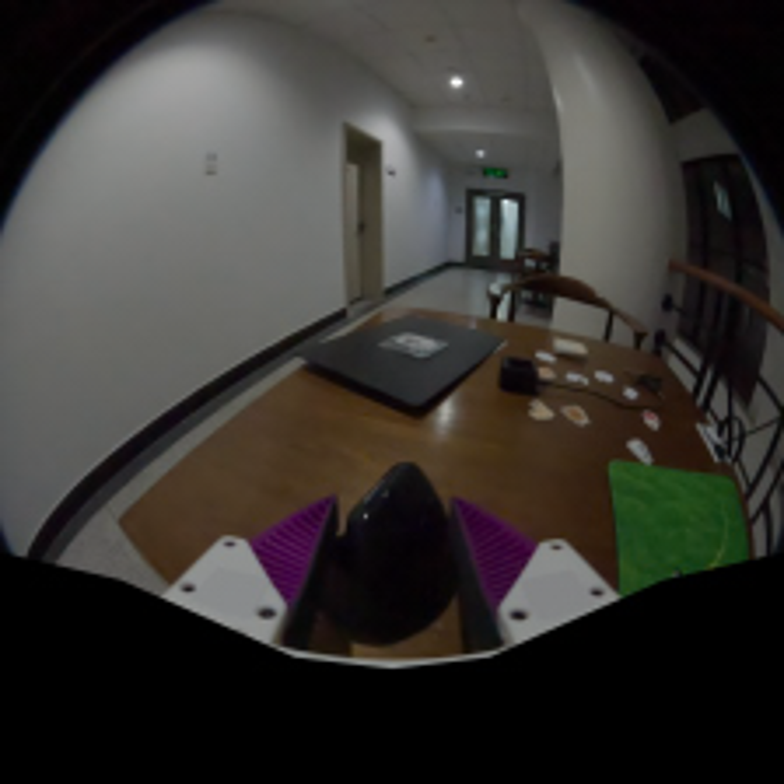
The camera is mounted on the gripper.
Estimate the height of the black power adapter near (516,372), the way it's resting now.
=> 3.1 centimeters
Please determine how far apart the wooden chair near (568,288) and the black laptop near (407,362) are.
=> 105.6 centimeters
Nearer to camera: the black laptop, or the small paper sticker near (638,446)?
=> The small paper sticker
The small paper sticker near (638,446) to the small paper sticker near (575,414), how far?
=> 9.8 centimeters
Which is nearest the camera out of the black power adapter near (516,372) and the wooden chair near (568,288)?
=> The black power adapter
